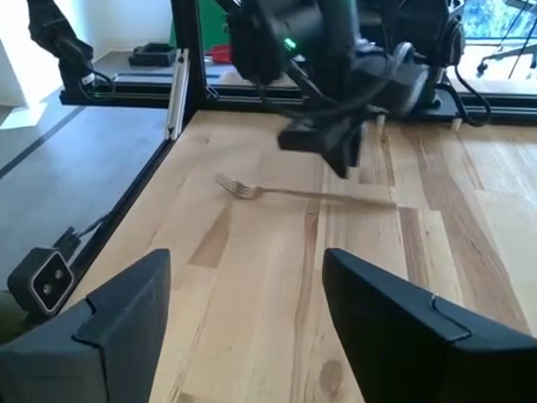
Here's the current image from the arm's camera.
With respect to the fingers, the shiny metal fork at (x=303, y=194) is located on the right.
Counting only the direction the gripper points, the shiny metal fork at (x=303, y=194) is ahead of the jaw tips by 14 inches.
